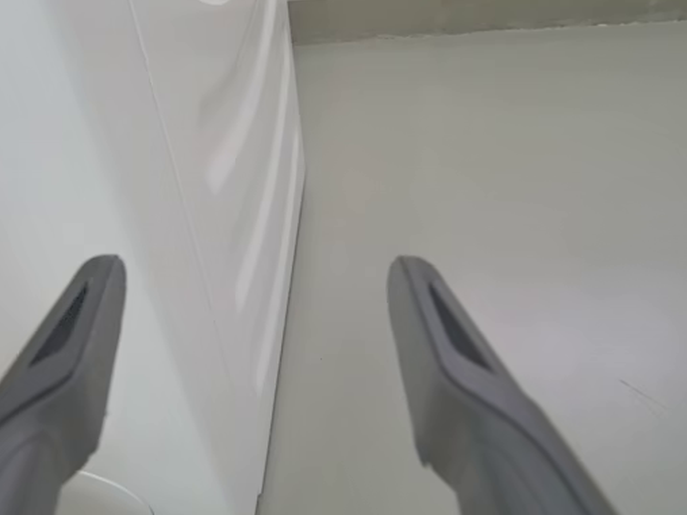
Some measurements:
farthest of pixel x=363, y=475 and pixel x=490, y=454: pixel x=363, y=475
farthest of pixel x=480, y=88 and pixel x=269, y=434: pixel x=480, y=88
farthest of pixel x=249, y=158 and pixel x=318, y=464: pixel x=318, y=464
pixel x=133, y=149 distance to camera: 24.8 centimeters
